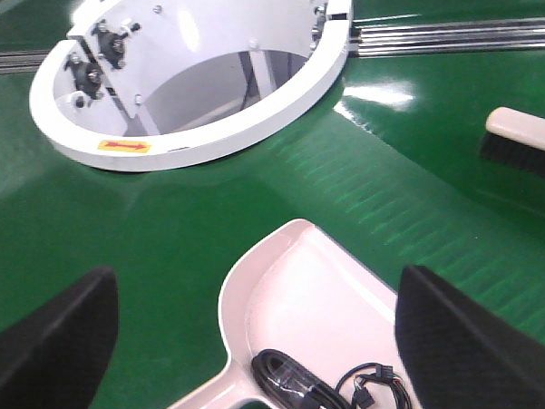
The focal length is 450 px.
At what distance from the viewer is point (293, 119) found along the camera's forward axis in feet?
2.073

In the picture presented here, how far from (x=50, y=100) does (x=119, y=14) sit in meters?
0.324

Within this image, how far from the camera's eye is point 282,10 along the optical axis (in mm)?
962

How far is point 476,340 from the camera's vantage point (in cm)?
8.6

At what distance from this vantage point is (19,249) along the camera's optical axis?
22.83 inches

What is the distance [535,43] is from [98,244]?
66.6 cm

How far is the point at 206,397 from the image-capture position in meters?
0.350

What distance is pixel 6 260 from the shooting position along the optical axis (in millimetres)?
572

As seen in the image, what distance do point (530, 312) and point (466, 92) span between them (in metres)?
0.317

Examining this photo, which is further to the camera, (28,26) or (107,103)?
(28,26)

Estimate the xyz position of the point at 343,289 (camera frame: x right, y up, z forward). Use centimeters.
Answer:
(7.1, -8.6, 46.0)

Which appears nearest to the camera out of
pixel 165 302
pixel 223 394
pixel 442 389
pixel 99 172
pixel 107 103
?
pixel 442 389

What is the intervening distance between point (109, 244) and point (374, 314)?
328mm

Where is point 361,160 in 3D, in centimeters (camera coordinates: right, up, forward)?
(11.2, 5.5, 56.8)

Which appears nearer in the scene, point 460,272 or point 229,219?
point 460,272

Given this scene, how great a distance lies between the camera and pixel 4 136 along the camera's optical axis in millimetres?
753

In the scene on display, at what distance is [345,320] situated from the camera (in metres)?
0.439

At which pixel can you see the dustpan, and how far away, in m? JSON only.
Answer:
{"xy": [318, 295], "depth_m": 0.460}
